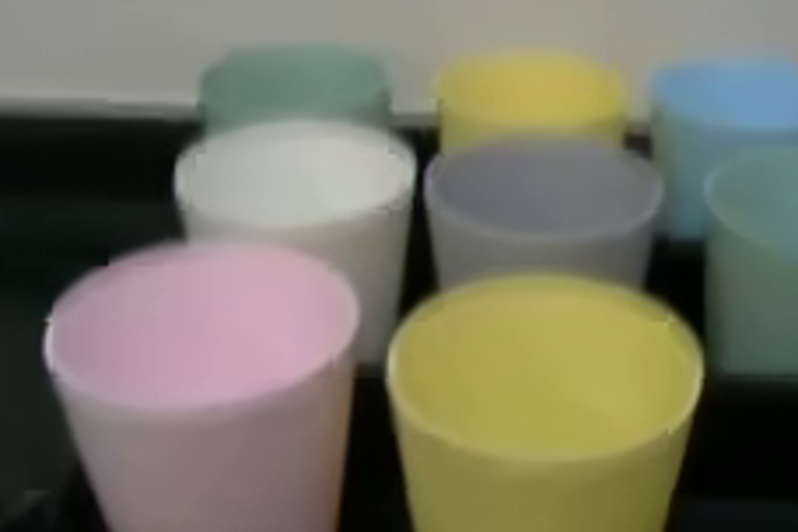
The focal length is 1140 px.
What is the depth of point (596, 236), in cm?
33.0
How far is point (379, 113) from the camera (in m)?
0.420
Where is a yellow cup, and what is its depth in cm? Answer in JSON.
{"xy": [544, 365], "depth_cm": 30.5}
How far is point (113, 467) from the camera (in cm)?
26.0
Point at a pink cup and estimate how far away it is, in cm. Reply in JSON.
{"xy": [201, 330], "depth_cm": 30.1}
